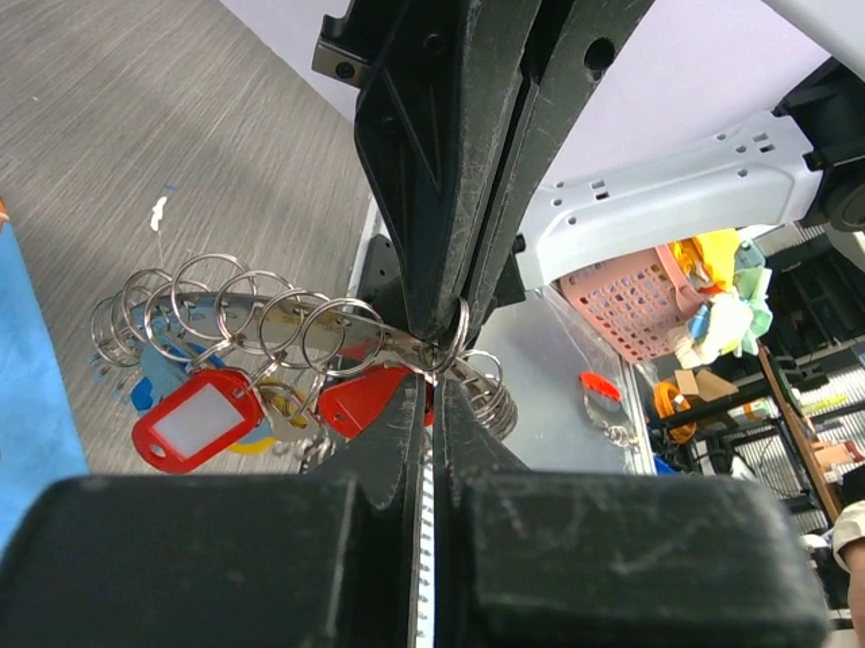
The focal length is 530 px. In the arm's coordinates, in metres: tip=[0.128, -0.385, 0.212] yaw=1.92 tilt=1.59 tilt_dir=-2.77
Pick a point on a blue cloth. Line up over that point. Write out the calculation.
Blue cloth: pixel (41, 444)
Where the gripper would land: (424, 386)
Error right in the image ≈ -0.062 m
Error up in the image ≈ 0.029 m, ignoring height (the point only appears below the landing spot because of the viewpoint)
Image right, in the arm's axes = (cos(yaw), sin(yaw)) = (cos(1.92), sin(1.92)) = (-0.342, 0.940)
Image up, in the arm's axes = (-sin(yaw), cos(yaw)) = (-0.940, -0.342)
Move = error right · image right + error up · image up = -0.062 · (-0.342, 0.940) + 0.029 · (-0.940, -0.342) = (-0.006, -0.068) m
Goal = tip + move = (0.128, -0.385) + (-0.006, -0.068) = (0.122, -0.453) m
Distance to move = √((-0.006)² + (-0.068)²) = 0.068 m
Lined up already (within 0.02 m)? 0.068 ≥ 0.02, so no
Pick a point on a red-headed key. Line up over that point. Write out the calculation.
Red-headed key: pixel (187, 431)
Where the gripper would land: (424, 386)
Error right in the image ≈ -0.039 m
Error up in the image ≈ -0.006 m
Image right, in the arm's axes = (cos(yaw), sin(yaw)) = (cos(1.92), sin(1.92)) = (-0.342, 0.940)
Image up, in the arm's axes = (-sin(yaw), cos(yaw)) = (-0.940, -0.342)
Move = error right · image right + error up · image up = -0.039 · (-0.342, 0.940) + (-0.006) · (-0.940, -0.342) = (0.019, -0.035) m
Goal = tip + move = (0.128, -0.385) + (0.019, -0.035) = (0.147, -0.420) m
Distance to move = √(0.019² + (-0.035)²) = 0.040 m
Lined up already (within 0.02 m)? 0.040 ≥ 0.02, so no
